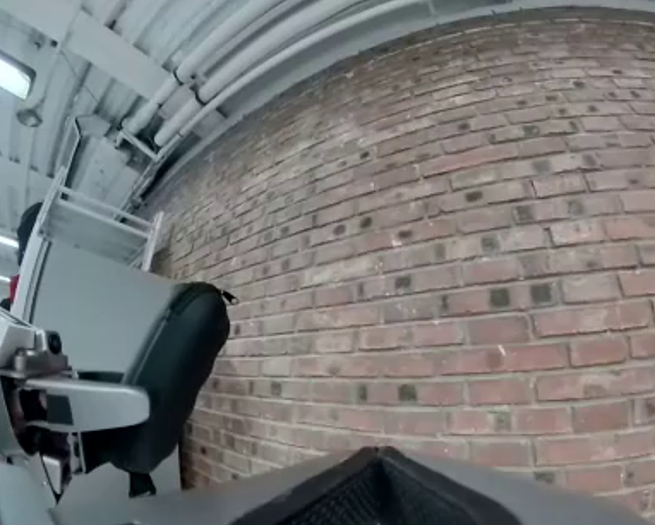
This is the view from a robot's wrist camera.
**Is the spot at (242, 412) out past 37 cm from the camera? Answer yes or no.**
yes

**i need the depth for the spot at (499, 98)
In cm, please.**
About 60 cm.

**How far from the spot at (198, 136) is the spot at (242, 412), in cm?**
Around 194 cm.

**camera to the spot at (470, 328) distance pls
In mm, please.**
Close to 433 mm.

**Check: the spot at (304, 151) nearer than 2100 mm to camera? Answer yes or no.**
yes

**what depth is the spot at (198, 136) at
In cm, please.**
Maybe 186 cm.

